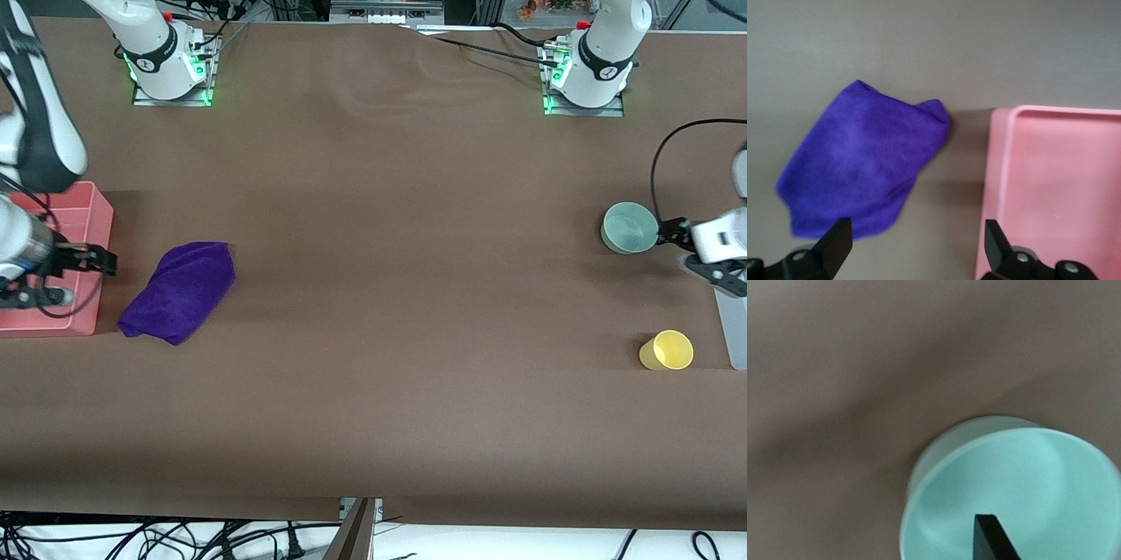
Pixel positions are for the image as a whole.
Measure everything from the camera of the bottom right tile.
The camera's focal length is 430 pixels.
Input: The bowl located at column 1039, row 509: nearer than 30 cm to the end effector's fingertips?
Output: yes
